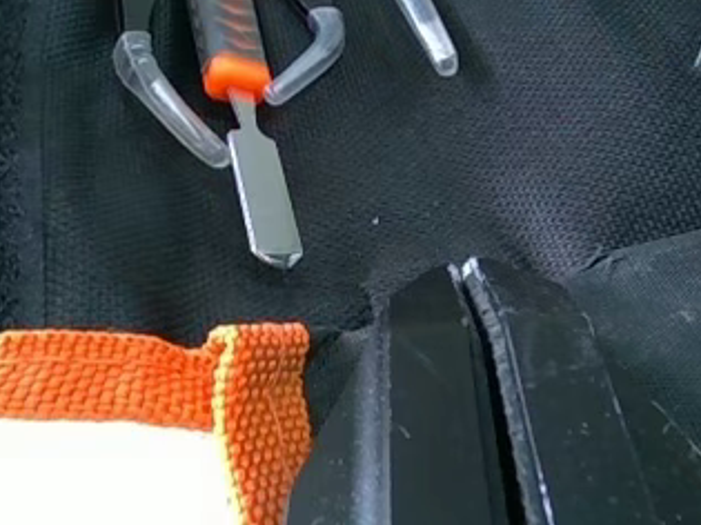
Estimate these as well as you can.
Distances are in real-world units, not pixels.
(1) Compute the norm of the vector from the spot at (x=504, y=352) to the spot at (x=210, y=94).
Solution: ~70 millimetres.
(2) Depth order question: does the spot at (x=550, y=479) come after the spot at (x=210, y=94) going away from the camera? (yes/no)
Solution: No.
(3) Determine the distance from the spot at (x=190, y=127) to the spot at (x=56, y=179).
Solution: ~20 millimetres.
(4) Give me the difference in range between the spot at (x=190, y=127) and the spot at (x=25, y=276), the first being farther.
Solution: ~20 millimetres.
(5) the depth at the spot at (x=504, y=352)?
Solution: ~76 millimetres.
(6) How far apart, point to point, are the spot at (x=25, y=276) and the spot at (x=550, y=479)?
Solution: ~63 millimetres.
(7) What's the depth of the spot at (x=56, y=179) in this frame?
Solution: ~108 millimetres.
